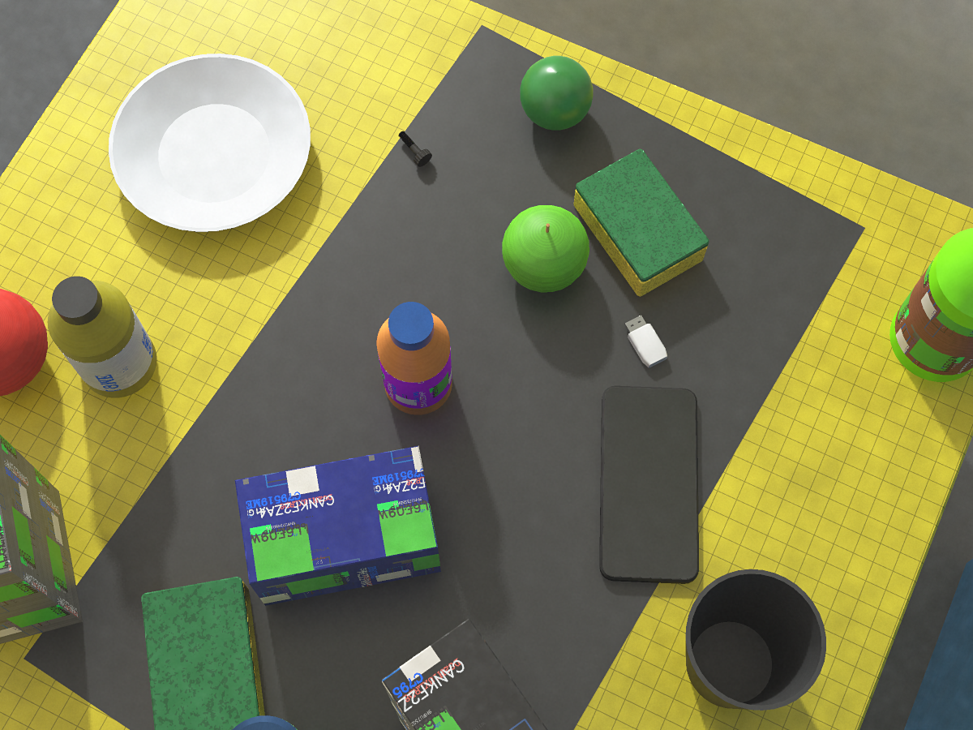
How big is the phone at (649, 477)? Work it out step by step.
Real size ≈ 14.3 cm
Edges: (648, 581), (651, 386)
Apparent size = sqrt((651 - 648)^2 + (581 - 386)^2) = 195 px
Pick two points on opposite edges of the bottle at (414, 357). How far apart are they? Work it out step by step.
Real size ≈ 4.8 cm
Edges: (379, 360), (450, 355)
Apparent size = sqrt((450 - 379)^2 + (360 - 355)^2) = 71 px
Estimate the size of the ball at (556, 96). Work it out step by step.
Real size ≈ 5.5 cm
Edges: (556, 56), (556, 130)
Apparent size = 130 - 56 = 74 px
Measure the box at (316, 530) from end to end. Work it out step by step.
Real size ≈ 12.4 cm
Edges: (244, 544), (430, 509)
Apparent size = sqrt((430 - 244)^2 + (544 - 509)^2) = 189 px
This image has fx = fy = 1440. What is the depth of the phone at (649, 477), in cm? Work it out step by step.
Depth = focal length * real size / apparent size = 1440 * 14.3 / 195 = 105.6 cm
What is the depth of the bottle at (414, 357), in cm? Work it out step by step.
Depth = focal length * real size / apparent size = 1440 * 4.8 / 71 = 97.4 cm
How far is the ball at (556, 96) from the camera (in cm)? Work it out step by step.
Depth = focal length * real size / apparent size = 1440 * 5.5 / 74 = 107.0 cm
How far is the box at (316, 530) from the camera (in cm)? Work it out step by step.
Depth = focal length * real size / apparent size = 1440 * 12.4 / 189 = 94.5 cm
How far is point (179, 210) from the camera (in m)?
1.101
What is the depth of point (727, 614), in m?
0.986
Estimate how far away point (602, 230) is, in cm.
108.2
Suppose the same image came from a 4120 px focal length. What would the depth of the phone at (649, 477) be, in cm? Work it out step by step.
Depth = focal length * real size / apparent size = 4120 * 14.3 / 195 = 302.1 cm
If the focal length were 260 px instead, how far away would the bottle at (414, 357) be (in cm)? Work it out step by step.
Depth = focal length * real size / apparent size = 260 * 4.8 / 71 = 17.6 cm
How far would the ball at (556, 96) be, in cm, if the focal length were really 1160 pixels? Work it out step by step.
Depth = focal length * real size / apparent size = 1160 * 5.5 / 74 = 86.2 cm
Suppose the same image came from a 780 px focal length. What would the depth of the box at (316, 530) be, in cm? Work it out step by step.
Depth = focal length * real size / apparent size = 780 * 12.4 / 189 = 51.2 cm
